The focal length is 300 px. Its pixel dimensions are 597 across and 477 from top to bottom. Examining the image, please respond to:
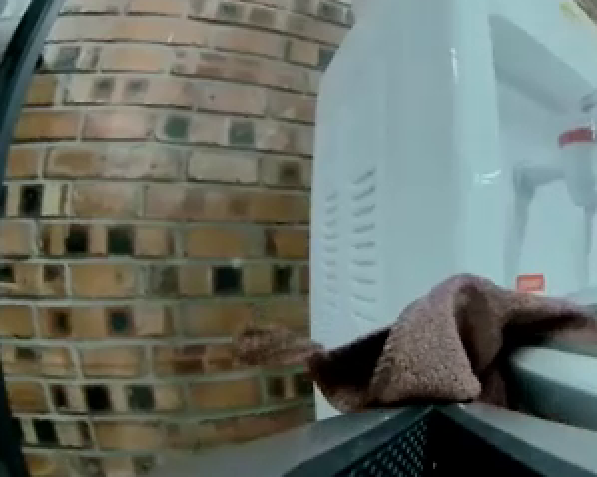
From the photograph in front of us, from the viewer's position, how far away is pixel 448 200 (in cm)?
12.4

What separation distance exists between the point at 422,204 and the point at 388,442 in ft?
0.376

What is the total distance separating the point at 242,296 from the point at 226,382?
142 millimetres

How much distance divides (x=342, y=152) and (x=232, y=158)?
28.1 centimetres

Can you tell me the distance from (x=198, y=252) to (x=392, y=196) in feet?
1.268

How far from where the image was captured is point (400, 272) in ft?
0.567

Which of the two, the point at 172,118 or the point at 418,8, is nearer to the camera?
the point at 418,8

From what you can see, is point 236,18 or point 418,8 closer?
point 418,8

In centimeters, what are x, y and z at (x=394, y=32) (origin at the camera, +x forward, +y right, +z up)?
(19.2, 5.7, 15.2)

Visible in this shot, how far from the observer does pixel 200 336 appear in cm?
49.2

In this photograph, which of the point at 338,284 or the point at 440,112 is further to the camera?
the point at 338,284

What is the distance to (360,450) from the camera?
0.224ft

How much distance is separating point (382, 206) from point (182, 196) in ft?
1.276

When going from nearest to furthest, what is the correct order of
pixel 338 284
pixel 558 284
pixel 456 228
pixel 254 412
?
1. pixel 456 228
2. pixel 558 284
3. pixel 338 284
4. pixel 254 412

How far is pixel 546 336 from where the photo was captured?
0.279 feet

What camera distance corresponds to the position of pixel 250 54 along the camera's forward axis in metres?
0.536

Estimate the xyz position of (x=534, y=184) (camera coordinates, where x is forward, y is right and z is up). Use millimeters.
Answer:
(160, 155, 40)

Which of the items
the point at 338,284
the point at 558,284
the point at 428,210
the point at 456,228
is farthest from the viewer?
the point at 338,284

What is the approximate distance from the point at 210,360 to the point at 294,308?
0.519 ft

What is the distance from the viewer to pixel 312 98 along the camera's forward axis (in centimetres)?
55.0

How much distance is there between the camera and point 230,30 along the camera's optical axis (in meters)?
0.533

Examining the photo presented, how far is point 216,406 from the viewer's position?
48.4cm

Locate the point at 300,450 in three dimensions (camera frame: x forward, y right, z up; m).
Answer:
(0.074, -0.003, -0.056)
